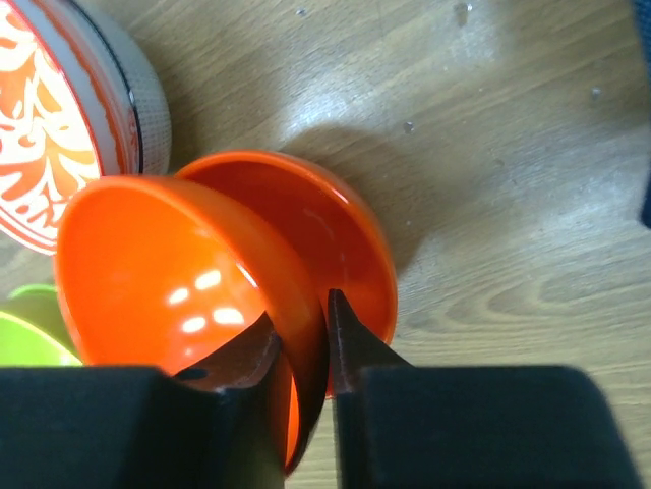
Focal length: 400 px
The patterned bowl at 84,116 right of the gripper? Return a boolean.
false

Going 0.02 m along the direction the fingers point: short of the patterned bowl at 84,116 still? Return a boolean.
true

